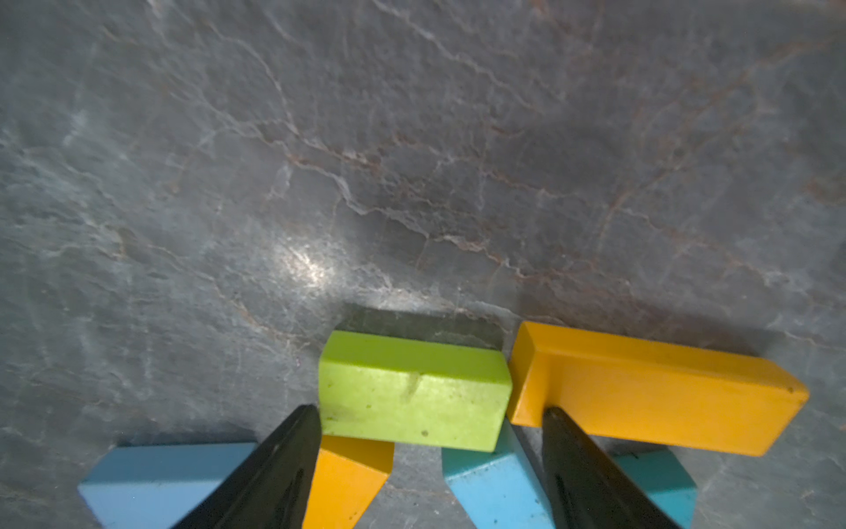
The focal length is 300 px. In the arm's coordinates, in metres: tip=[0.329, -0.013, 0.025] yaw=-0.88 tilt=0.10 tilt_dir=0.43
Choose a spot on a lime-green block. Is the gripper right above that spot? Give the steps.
Lime-green block: pixel (412, 393)
Where the gripper would land: (427, 421)
Offset right in the picture: about -0.005 m
Offset up in the picture: about 0.011 m
Picture right, in the arm's axes = (cos(yaw), sin(yaw)) = (cos(-0.88), sin(-0.88)) = (0.637, -0.771)
Picture up, in the arm's axes = (-sin(yaw), cos(yaw)) = (0.771, 0.637)
Move = offset right * picture right + offset up * picture up = -0.005 * (0.637, -0.771) + 0.011 * (0.771, 0.637) = (0.005, 0.011) m
New position = tip + move = (0.329, -0.013) + (0.005, 0.011) = (0.334, -0.002) m
Distance to move = sqrt(0.005^2 + 0.011^2) = 0.012 m
Lined up (within 0.02 m)? 0.012 < 0.02, so yes
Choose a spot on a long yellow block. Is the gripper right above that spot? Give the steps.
Long yellow block: pixel (650, 393)
Where the gripper would land: (427, 421)
Offset right in the picture: about 0.069 m
Offset up in the picture: about 0.010 m
Picture right, in the arm's axes = (cos(yaw), sin(yaw)) = (cos(-0.88), sin(-0.88)) = (0.637, -0.771)
Picture up, in the arm's axes = (-sin(yaw), cos(yaw)) = (0.771, 0.637)
Move = offset right * picture right + offset up * picture up = 0.069 * (0.637, -0.771) + 0.010 * (0.771, 0.637) = (0.052, -0.047) m
New position = tip + move = (0.329, -0.013) + (0.052, -0.047) = (0.381, -0.060) m
Distance to move = sqrt(0.052^2 + (-0.047)^2) = 0.070 m
Lined up (within 0.02 m)? 0.070 >= 0.02, so no
